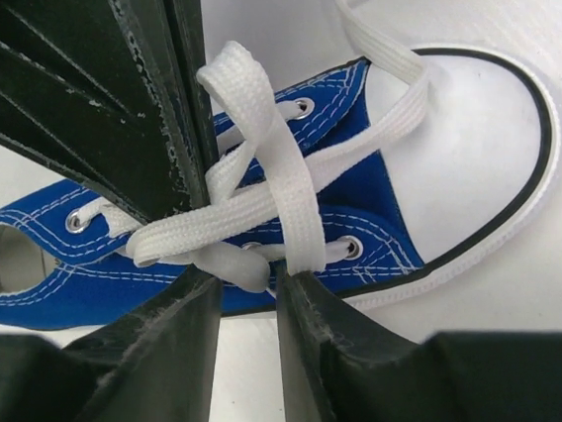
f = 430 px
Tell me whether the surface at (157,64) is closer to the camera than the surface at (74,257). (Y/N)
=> Y
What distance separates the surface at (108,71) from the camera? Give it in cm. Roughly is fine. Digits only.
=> 9
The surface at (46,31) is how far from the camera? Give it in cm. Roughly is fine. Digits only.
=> 9
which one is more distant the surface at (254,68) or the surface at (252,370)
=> surface at (252,370)
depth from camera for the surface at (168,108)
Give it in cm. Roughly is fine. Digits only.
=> 9
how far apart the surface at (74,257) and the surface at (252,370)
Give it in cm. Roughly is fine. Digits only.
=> 10
